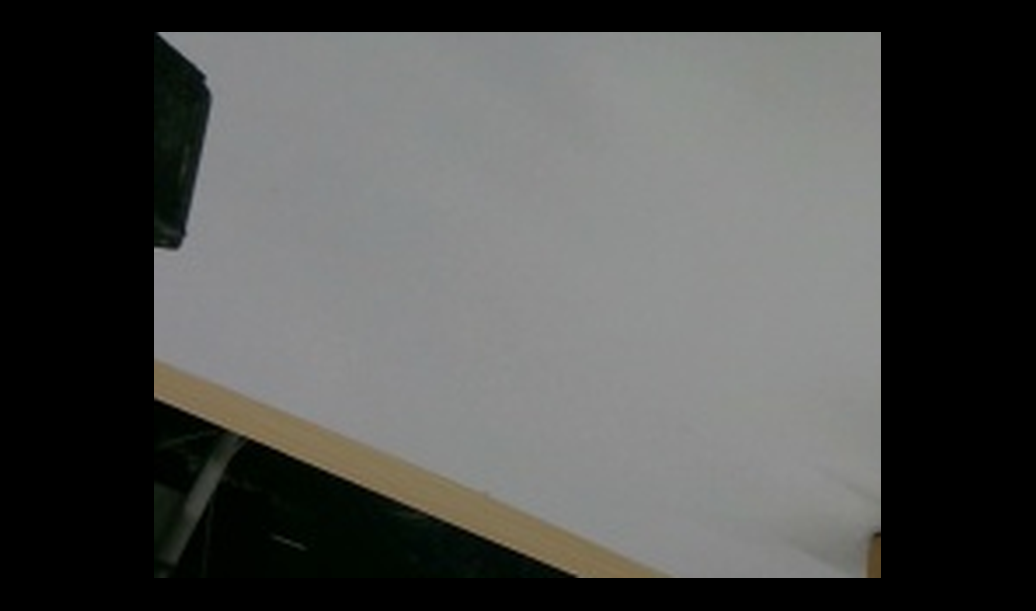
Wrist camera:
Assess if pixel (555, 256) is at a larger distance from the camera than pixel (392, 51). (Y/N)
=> Y
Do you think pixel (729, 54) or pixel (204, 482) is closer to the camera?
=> Pixel (729, 54)
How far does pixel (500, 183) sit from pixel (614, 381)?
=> 0.120 m
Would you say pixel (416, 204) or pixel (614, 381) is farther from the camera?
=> Pixel (614, 381)
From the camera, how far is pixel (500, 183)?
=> 0.263 m
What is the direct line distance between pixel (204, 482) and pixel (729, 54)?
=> 1.593 m
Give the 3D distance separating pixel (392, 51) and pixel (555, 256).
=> 0.095 m
